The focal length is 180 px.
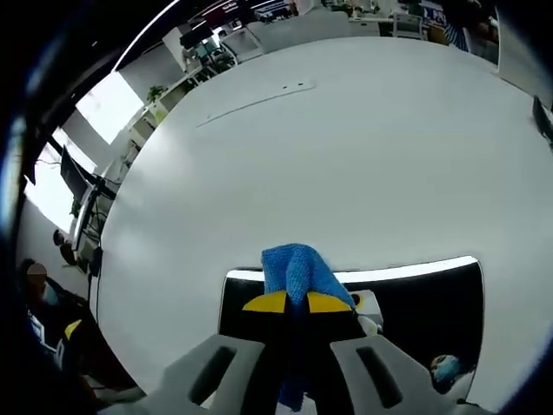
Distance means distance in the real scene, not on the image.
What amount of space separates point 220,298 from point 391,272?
15.3 centimetres

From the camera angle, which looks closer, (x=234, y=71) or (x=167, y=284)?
(x=167, y=284)

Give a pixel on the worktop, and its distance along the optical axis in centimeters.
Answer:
(329, 147), 19.7 centimeters

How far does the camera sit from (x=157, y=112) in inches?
93.73

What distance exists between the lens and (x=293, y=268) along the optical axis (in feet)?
0.363

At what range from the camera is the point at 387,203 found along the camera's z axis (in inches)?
5.52

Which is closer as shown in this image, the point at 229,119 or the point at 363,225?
the point at 363,225

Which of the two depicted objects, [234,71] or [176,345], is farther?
[234,71]

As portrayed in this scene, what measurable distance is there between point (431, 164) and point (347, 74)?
0.910 ft

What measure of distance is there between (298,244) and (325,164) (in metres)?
0.102

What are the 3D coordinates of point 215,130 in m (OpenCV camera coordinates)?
(-0.125, -0.155, 0.334)

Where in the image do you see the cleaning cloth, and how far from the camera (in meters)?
(296, 271), 0.108 meters

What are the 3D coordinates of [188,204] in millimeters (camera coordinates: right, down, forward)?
(-129, -5, 247)

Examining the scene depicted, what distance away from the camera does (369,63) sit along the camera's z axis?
300 mm

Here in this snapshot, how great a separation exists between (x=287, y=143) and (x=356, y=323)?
0.698 feet

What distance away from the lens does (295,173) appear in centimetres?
19.7

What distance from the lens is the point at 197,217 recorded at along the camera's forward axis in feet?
0.736

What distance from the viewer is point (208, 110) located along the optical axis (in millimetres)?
429

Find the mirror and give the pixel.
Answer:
(424,304)

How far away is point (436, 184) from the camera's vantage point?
4.97 inches
